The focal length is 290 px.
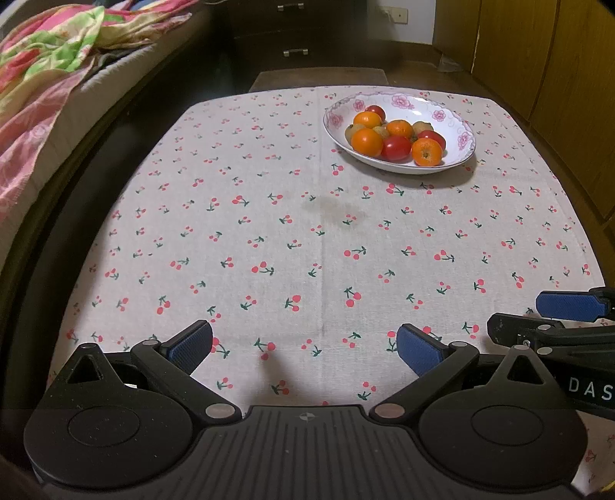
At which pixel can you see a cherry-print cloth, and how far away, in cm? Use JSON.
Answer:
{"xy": [308, 238], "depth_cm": 25.8}

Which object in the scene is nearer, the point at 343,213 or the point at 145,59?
the point at 343,213

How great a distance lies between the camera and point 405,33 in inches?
42.78

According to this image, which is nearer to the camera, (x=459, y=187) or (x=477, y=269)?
(x=477, y=269)

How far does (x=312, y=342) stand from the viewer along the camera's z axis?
0.672ft

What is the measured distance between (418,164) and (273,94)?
0.295 m

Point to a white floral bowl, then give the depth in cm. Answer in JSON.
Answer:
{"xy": [461, 152], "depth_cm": 28.1}

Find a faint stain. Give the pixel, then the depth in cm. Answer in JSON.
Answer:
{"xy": [334, 208], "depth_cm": 27.6}

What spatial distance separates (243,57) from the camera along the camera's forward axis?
88.9 cm

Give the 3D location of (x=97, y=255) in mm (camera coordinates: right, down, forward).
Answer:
(-237, -6, 263)

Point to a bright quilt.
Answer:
(49,69)

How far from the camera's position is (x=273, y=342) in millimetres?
207

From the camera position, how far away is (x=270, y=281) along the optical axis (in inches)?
9.31

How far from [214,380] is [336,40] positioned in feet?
3.763

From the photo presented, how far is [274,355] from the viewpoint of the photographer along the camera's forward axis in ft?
0.660

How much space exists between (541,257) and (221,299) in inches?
12.33

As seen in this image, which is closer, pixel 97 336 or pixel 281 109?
pixel 97 336

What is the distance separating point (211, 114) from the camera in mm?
421

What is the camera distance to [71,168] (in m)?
0.267

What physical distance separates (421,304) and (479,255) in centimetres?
8.2

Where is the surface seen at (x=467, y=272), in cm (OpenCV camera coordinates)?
(14.2, 1.0, 22.6)
